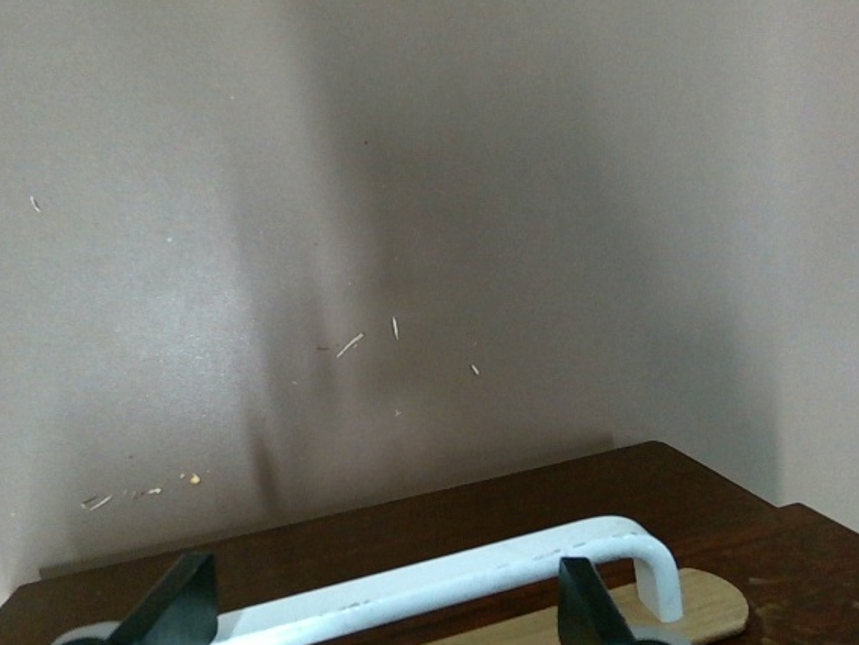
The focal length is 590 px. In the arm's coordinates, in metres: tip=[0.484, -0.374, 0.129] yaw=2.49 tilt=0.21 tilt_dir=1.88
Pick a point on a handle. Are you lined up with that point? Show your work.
Handle: pixel (465, 586)
Going straight down, the gripper lands at: (386, 572)
Offset right in the image ≈ 0.020 m
Offset up in the image ≈ -0.002 m
Image right, in the arm's axes = (cos(yaw), sin(yaw)) = (cos(2.49), sin(2.49)) = (-0.795, 0.606)
Image up, in the arm's axes = (-sin(yaw), cos(yaw)) = (-0.606, -0.795)
Move = offset right × image right + offset up × image up = 0.020 × (-0.795, 0.606) + (-0.002) × (-0.606, -0.795) = (-0.015, 0.014) m
New position = tip + move = (0.484, -0.374) + (-0.015, 0.014) = (0.469, -0.360) m
Distance to move = √((-0.015)² + 0.014²) = 0.021 m
Lined up (within 0.02 m)? 0.021 ≥ 0.02, so no
